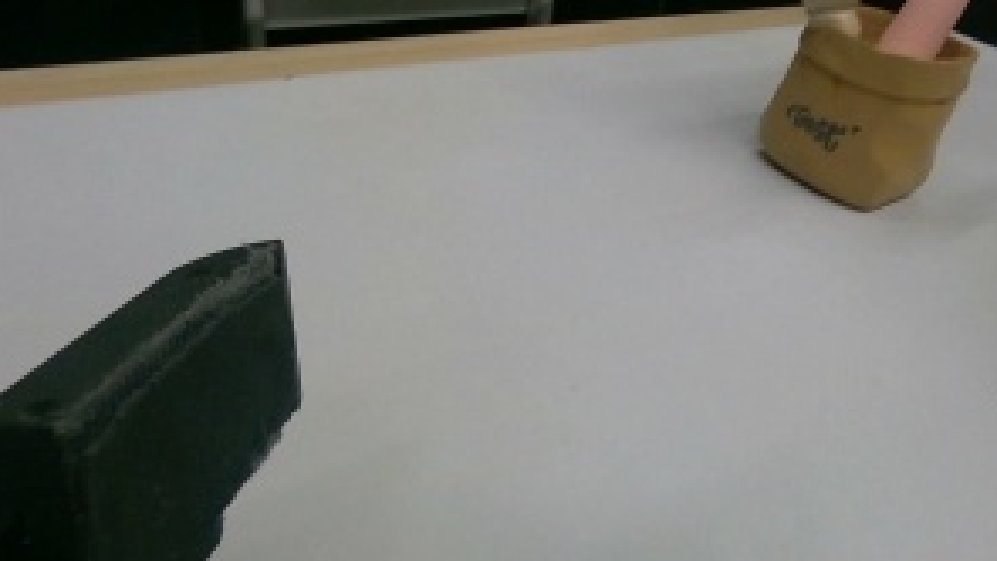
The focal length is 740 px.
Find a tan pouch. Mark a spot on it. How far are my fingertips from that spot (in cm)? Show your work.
Where the fingertips would meet: at (650, 268), depth ≈ 11.4 cm
Tan pouch: at (863, 103), depth ≈ 32.8 cm
Forward = object depth − fingertip depth = 32.8 − 11.4 = 21.4 cm
Right of the fingertips ≈ 11.4 cm
Down from the fingertips ≈ -6.0 cm
Distance = √(forward² + right² + down²) = √(21.4² + 11.4² + (-6.0)²) = 25.0 cm
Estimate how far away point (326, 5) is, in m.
1.671
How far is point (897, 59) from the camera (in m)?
0.314
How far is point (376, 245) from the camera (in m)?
0.275
